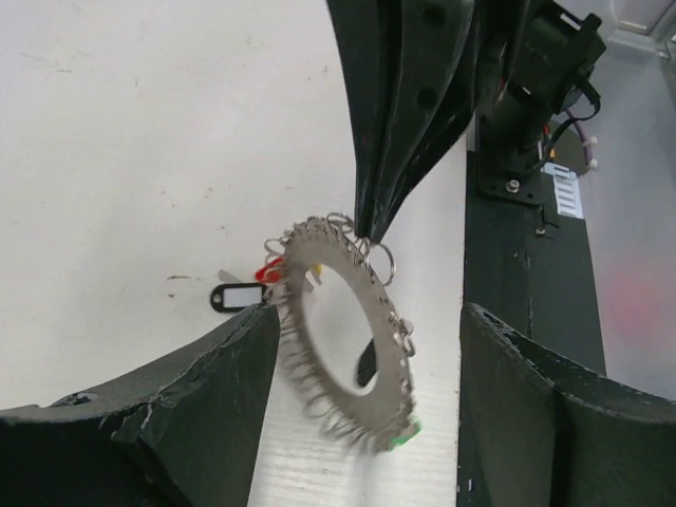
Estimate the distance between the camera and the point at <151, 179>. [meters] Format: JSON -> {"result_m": 0.412}
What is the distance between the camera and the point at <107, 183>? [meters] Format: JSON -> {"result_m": 0.404}
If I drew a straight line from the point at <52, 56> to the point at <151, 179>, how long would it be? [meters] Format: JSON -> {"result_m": 0.179}
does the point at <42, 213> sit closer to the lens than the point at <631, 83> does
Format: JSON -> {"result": true}
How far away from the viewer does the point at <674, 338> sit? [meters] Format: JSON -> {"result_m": 0.393}
